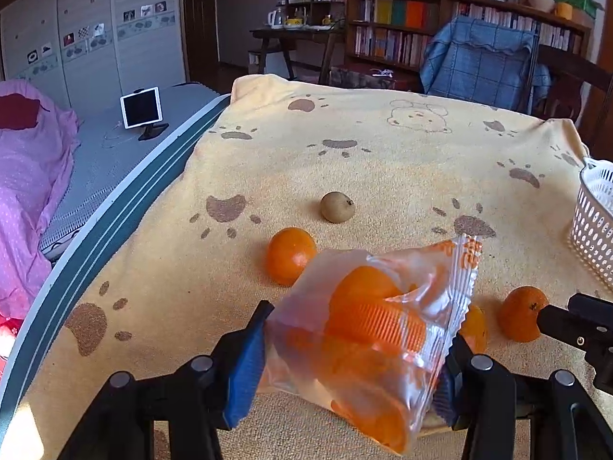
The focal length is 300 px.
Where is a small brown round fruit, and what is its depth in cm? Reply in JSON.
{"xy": [337, 208], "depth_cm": 24.4}
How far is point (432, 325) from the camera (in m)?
0.084
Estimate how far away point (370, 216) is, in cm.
26.2
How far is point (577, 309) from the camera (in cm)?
15.9
